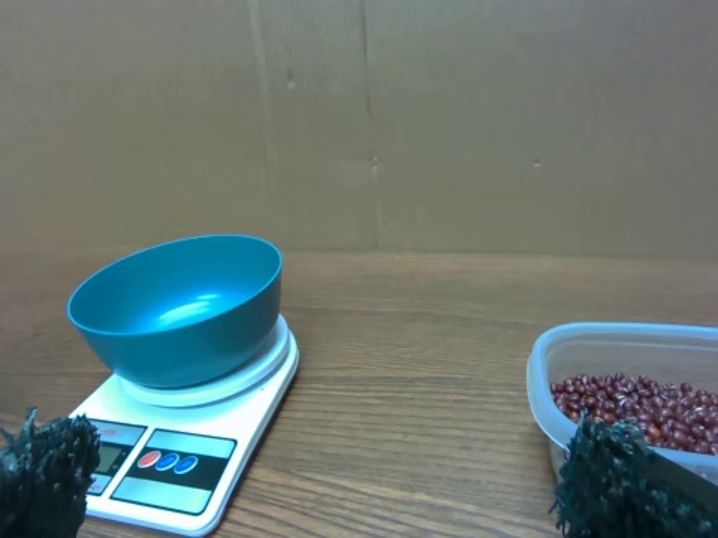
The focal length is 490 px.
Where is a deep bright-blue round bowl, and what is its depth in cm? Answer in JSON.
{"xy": [175, 311], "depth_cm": 45.5}
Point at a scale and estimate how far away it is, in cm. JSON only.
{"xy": [181, 435], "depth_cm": 34.0}
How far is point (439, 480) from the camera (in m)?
0.309
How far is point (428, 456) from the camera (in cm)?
32.8
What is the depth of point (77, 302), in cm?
37.3
